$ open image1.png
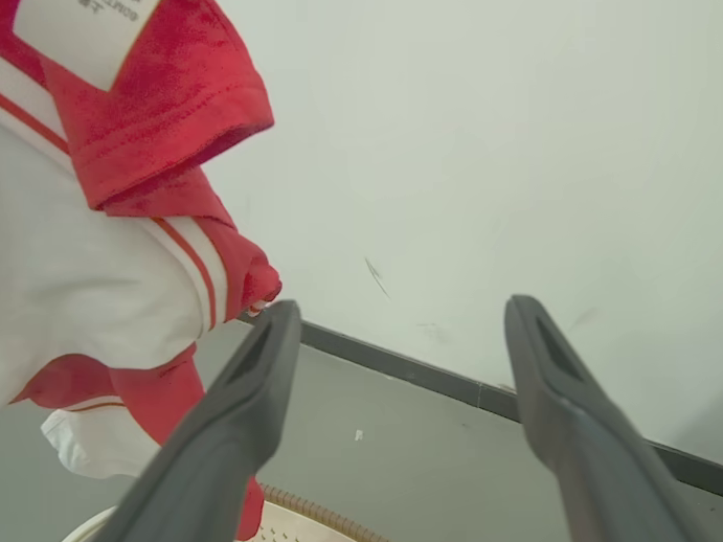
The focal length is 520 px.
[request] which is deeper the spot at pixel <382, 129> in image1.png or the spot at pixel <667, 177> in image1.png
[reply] spot at pixel <382, 129> in image1.png
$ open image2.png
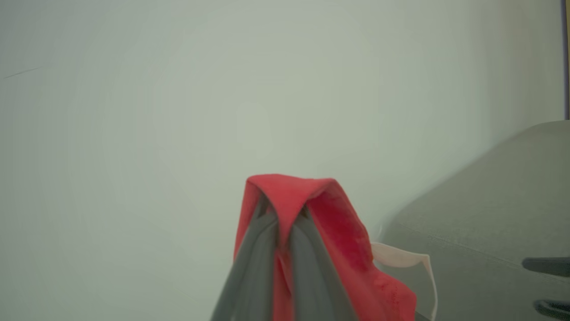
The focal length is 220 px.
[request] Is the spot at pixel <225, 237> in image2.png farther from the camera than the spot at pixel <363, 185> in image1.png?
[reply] no
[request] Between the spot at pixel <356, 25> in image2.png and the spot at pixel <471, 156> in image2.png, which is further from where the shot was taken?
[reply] spot at pixel <471, 156> in image2.png
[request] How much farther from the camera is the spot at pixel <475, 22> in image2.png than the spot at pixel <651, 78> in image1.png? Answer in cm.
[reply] 31.3
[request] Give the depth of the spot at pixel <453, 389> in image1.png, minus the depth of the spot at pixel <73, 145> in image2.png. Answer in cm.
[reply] 31.2
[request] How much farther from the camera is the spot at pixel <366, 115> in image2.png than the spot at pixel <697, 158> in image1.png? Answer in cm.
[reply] 16.8
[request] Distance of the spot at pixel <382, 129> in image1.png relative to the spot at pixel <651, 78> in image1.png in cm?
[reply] 24.6
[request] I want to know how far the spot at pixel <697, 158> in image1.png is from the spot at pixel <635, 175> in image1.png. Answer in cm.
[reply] 4.5
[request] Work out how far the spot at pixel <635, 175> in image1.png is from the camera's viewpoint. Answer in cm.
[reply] 41.8
